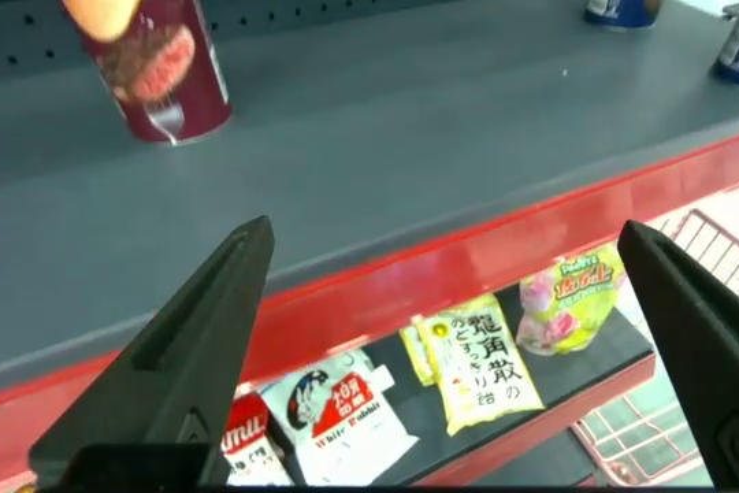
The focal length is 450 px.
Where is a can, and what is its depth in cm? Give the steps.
Pixel: (147, 43)
Opposite edges: (102, 78), (210, 41)
Apparent span = √((210 − 102)² + (78 − 41)²) = 114 px
Actual span ≈ 6.4 cm
Distance from the camera = focal length × actual span / apparent span = 450 × 6.4 / 114 = 25.3 cm
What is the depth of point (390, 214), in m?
0.24
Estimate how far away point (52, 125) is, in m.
0.31
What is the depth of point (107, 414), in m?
0.07
